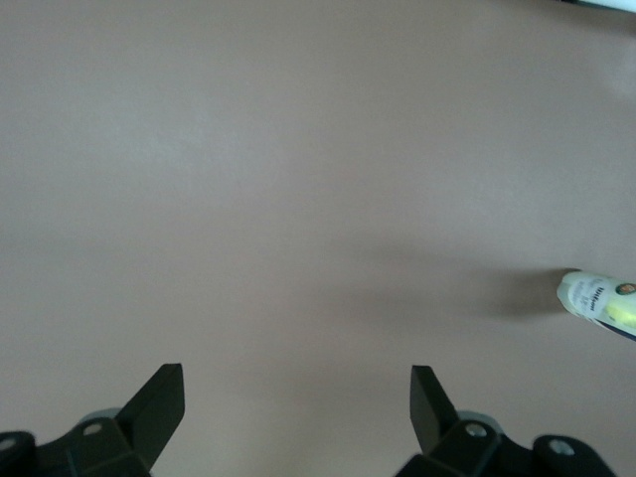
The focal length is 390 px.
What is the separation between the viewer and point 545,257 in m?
0.62

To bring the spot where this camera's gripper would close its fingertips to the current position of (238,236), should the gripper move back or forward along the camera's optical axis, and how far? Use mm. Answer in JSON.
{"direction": "forward", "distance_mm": 420}

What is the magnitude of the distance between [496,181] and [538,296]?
7.96 inches

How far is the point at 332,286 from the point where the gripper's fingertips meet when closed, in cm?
43.9

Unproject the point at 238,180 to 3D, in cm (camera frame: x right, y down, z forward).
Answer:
(-12.4, -9.3, 57.4)

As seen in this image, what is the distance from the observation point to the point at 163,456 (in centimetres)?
62.2

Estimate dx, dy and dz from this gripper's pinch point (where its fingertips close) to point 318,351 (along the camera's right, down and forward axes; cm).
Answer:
(0.6, 11.1, 45.0)

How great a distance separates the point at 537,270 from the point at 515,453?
594 mm

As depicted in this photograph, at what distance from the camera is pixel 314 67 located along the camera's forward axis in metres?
0.56

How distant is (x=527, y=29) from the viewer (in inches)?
22.38

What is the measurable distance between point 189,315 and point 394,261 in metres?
0.33

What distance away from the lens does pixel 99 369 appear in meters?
0.60

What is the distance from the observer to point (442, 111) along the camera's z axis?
57.7cm

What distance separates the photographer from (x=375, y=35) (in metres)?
0.56

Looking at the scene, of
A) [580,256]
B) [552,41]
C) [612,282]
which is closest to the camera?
[612,282]

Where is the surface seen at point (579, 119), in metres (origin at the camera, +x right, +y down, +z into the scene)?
(0.400, -0.190, 0.590)

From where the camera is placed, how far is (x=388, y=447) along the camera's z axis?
0.64 metres

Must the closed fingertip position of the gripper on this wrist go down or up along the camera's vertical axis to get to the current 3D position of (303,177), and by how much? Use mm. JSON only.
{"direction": "up", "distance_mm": 160}

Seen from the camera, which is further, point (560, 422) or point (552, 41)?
point (560, 422)

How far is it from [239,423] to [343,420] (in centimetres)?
16.9

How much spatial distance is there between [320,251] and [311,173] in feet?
0.39

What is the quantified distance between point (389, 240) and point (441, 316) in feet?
0.50

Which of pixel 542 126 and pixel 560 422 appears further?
pixel 560 422

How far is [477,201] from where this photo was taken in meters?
0.60

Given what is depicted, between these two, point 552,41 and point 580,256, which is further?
point 580,256

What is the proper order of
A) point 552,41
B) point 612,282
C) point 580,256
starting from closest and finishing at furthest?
point 612,282 → point 552,41 → point 580,256

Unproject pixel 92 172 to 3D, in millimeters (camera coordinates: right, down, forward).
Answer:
(-335, -103, 562)
